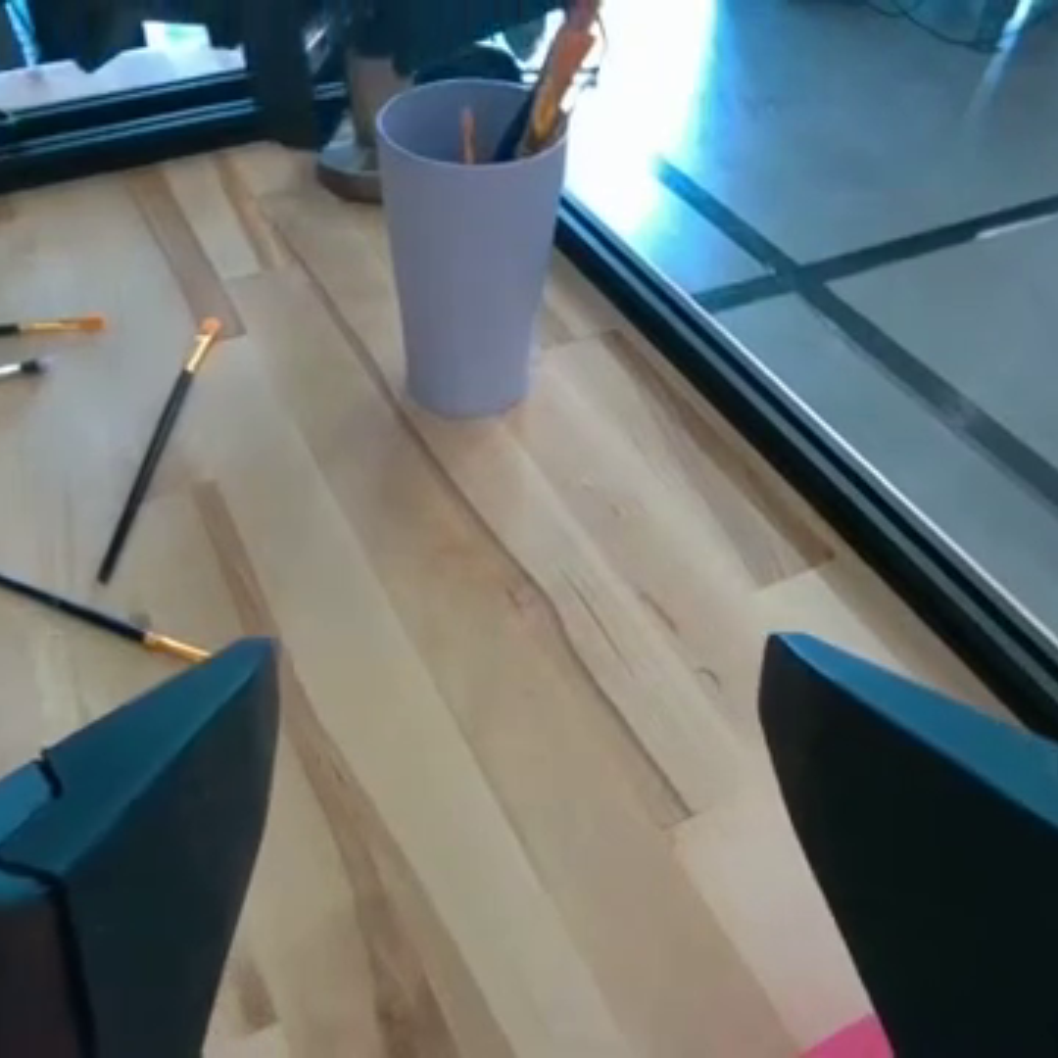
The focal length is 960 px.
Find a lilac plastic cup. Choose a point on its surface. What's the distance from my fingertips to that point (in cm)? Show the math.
Where the fingertips would meet: pixel (545, 681), depth ≈ 10.9 cm
Lilac plastic cup: pixel (471, 248), depth ≈ 37.8 cm
Ahead = object depth − fingertip depth = 37.8 − 10.9 = 26.9 cm
Right of the fingertips ≈ -0.3 cm
Down from the fingertips ≈ -12.5 cm
Straight-line distance = √(ahead² + right² + down²) = √(26.9² + (-0.3)² + (-12.5)²) = 29.7 cm
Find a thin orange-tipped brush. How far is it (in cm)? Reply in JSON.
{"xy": [545, 72], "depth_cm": 34.4}
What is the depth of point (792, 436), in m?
0.42
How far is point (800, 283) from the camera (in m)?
2.03
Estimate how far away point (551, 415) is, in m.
0.45
